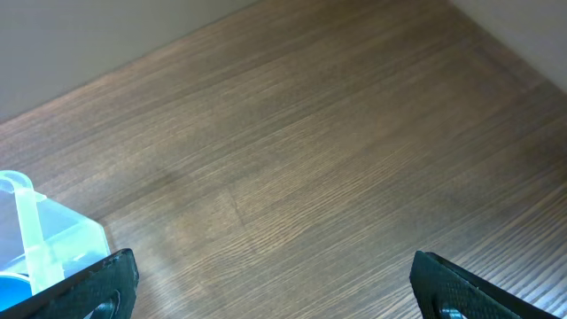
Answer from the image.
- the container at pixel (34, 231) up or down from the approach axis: down
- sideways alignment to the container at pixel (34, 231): left 204mm
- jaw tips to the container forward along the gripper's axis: 115mm
